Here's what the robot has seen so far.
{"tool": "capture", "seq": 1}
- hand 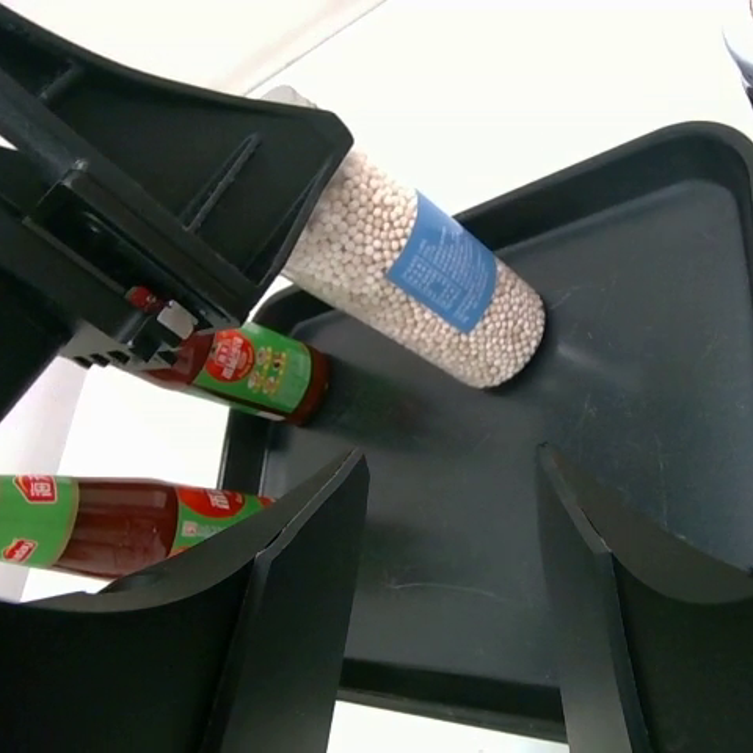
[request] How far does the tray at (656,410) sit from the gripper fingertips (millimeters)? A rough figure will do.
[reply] 133
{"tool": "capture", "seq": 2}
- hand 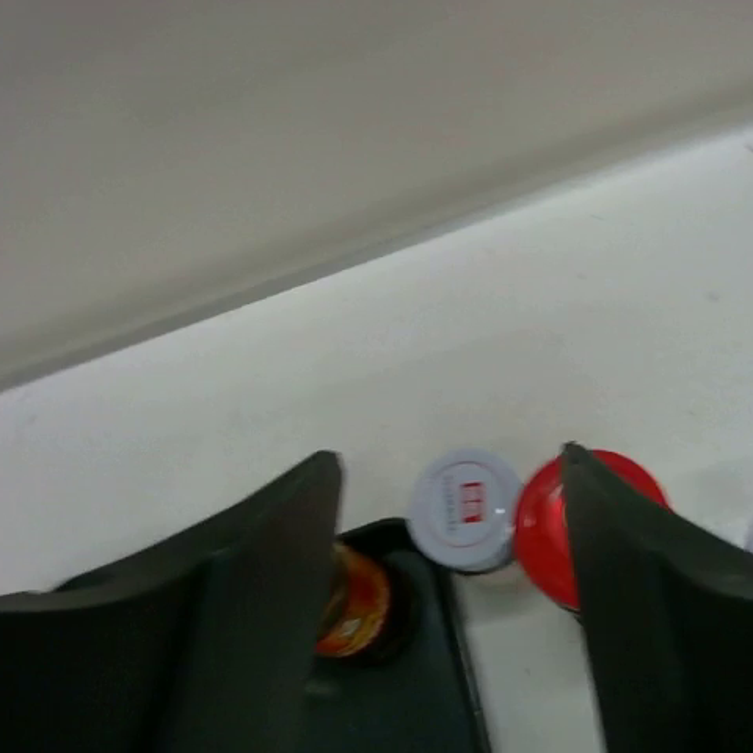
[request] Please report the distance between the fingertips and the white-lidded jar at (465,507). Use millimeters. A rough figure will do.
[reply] 172
